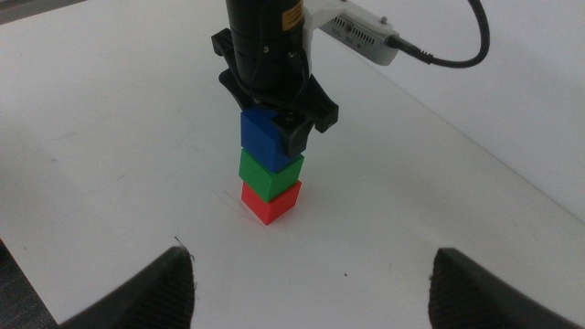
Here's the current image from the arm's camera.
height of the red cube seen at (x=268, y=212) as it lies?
46 mm
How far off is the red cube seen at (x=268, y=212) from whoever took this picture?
490 mm
